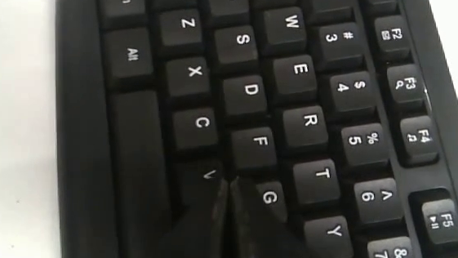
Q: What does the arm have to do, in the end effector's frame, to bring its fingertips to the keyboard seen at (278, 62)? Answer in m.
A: It's 0.019 m right, 0.040 m up and 0.043 m forward in the gripper's frame.
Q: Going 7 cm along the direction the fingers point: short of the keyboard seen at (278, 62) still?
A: Nope
